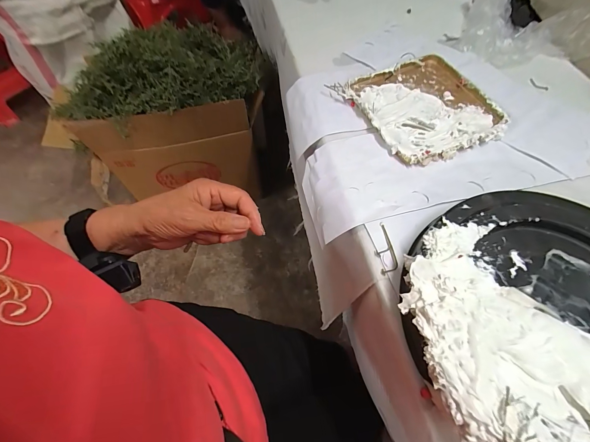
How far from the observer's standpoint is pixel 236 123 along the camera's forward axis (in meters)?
0.865

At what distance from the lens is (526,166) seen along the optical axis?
0.407 metres

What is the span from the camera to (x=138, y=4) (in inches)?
46.60

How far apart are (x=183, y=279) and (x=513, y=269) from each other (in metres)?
1.005

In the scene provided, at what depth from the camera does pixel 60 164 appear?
131.8 centimetres

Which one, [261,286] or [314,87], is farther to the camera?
[261,286]

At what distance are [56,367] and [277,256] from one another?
0.962m

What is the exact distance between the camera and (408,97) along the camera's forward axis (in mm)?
477

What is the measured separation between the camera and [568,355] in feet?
0.832

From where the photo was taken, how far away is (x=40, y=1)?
2.385 feet

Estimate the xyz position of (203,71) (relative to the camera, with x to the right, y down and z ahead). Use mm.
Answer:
(-250, -409, 787)

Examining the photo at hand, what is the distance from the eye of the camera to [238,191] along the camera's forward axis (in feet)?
0.994

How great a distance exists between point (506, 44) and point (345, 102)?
35.8 centimetres

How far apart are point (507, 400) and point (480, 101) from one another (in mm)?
427

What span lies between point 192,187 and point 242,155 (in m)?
0.742

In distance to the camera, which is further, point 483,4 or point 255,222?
point 483,4

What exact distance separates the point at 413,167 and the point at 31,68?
108.9 cm

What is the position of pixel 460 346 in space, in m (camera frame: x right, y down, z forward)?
(0.143, 0.109, 0.251)

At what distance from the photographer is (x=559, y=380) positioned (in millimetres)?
250

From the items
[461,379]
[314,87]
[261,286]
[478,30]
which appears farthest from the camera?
[261,286]

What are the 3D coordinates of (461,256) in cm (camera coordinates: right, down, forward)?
(16.8, 3.6, 29.1)

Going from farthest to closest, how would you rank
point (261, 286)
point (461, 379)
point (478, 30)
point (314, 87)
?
1. point (261, 286)
2. point (478, 30)
3. point (314, 87)
4. point (461, 379)
